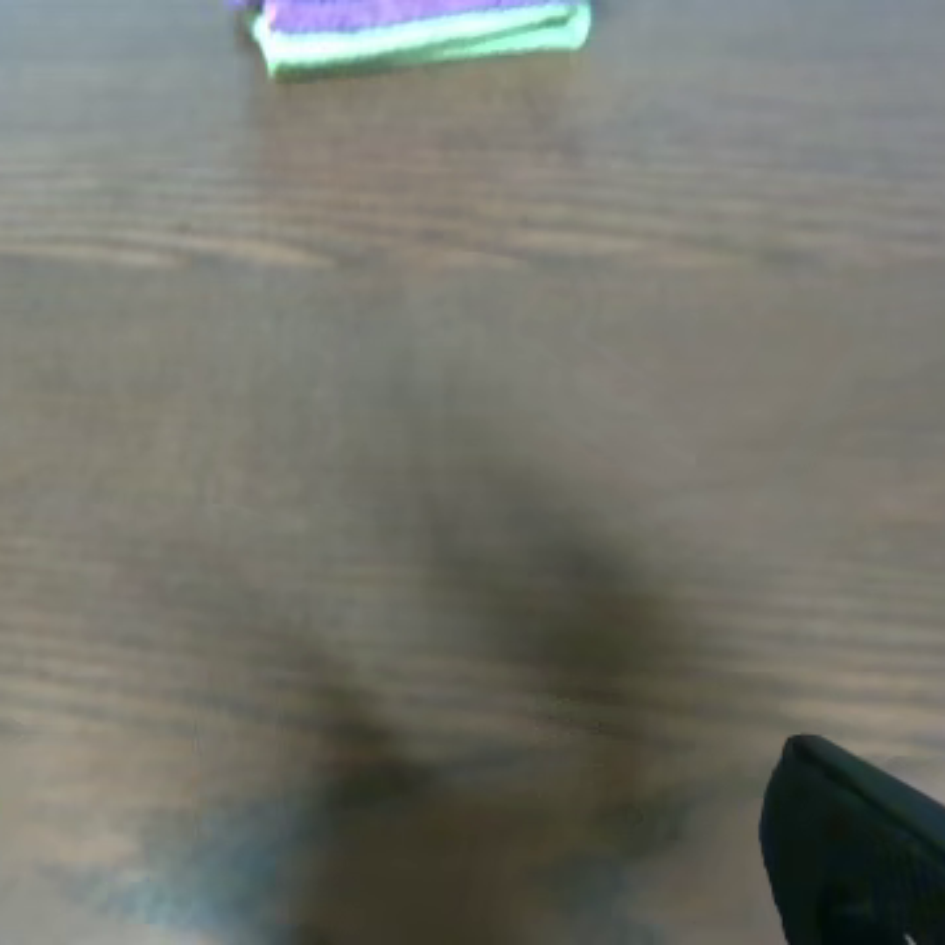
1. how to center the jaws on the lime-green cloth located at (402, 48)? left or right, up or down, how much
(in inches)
Right: 0.6 inches / up: 3.0 inches
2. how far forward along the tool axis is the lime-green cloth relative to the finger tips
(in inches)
14.2 inches
